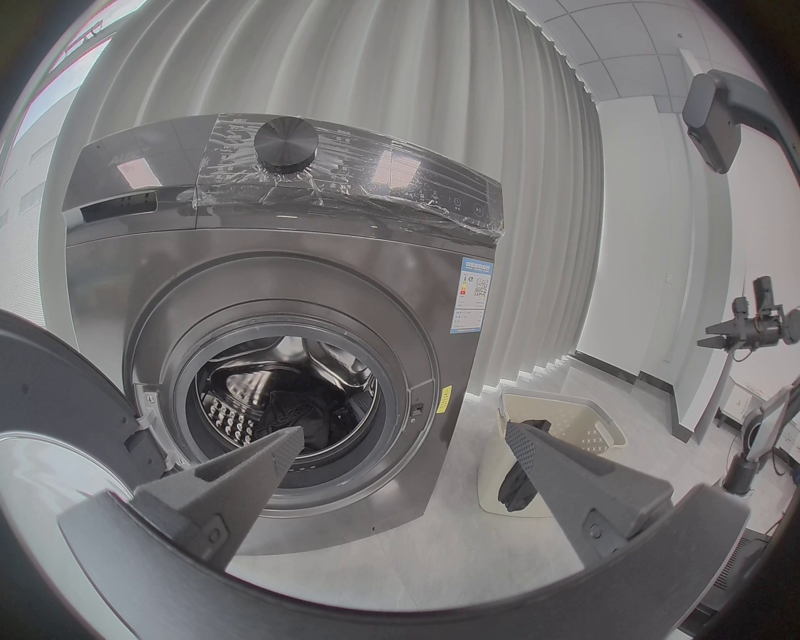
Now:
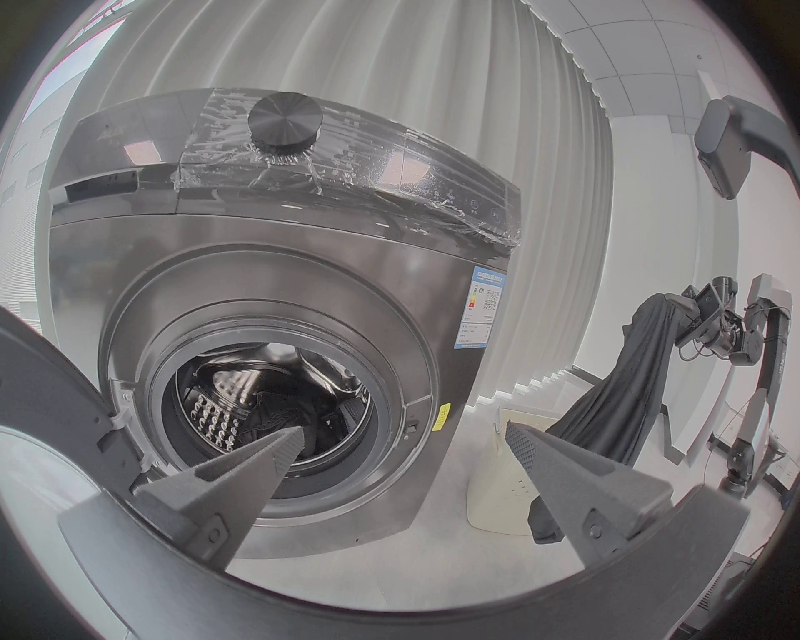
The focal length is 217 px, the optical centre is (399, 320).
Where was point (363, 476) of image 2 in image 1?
[373, 462]
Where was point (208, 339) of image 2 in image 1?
[229, 337]
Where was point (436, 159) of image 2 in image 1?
[420, 165]
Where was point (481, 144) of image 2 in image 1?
[468, 139]
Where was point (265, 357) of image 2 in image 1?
[275, 358]
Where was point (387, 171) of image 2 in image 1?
[377, 180]
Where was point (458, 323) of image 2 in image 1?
[451, 310]
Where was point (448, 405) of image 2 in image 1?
[449, 387]
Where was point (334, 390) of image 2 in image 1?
[342, 386]
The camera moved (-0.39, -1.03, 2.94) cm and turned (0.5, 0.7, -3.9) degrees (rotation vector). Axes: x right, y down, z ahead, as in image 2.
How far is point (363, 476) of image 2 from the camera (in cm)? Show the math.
Match in image 1: (373, 462)
Lens distortion: too large to triangulate
Estimated depth ≈ 30.3 cm
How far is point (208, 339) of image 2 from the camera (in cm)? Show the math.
Match in image 1: (229, 337)
Lens distortion: too large to triangulate
Estimated depth ≈ 16.0 cm
